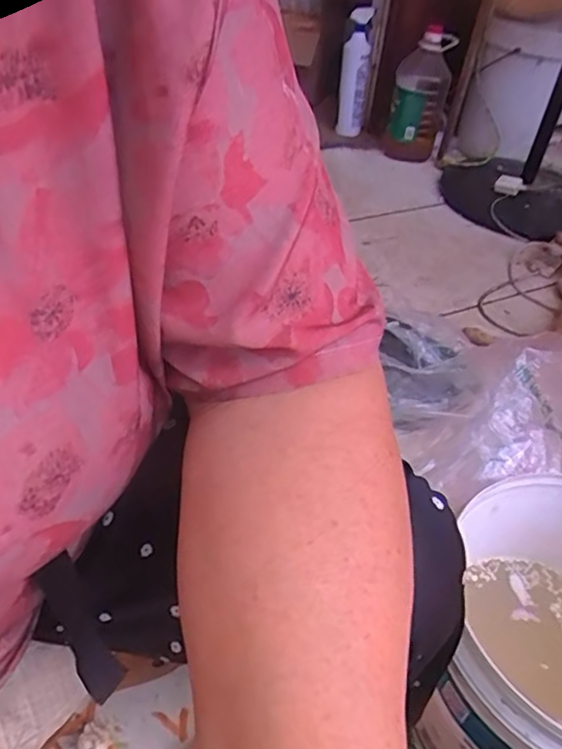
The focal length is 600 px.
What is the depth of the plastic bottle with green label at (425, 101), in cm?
174.1
